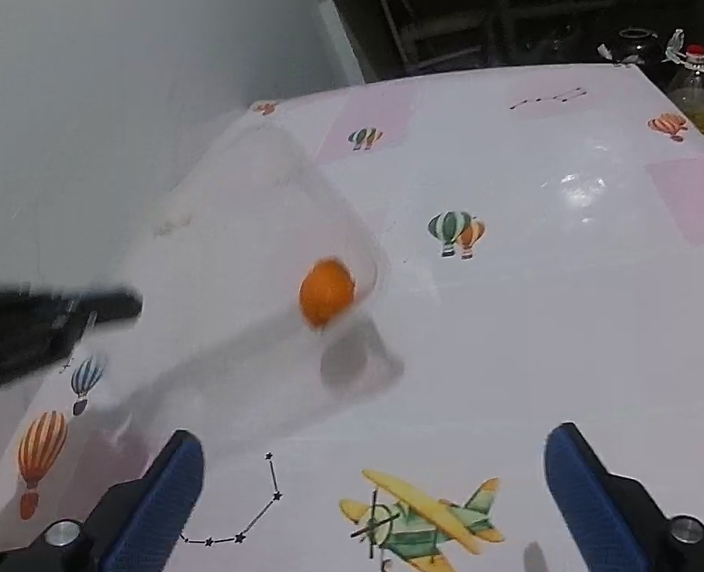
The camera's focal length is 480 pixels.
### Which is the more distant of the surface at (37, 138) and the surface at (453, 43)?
The surface at (453, 43).

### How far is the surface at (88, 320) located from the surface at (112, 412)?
4.1 in.

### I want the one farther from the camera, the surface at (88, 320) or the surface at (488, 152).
The surface at (488, 152).

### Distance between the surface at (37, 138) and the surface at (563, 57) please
56.2 in.

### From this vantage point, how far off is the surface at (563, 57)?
50.1 in.

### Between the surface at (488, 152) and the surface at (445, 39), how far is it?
53.0 in.

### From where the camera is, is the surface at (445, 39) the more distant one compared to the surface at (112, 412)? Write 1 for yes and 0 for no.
1

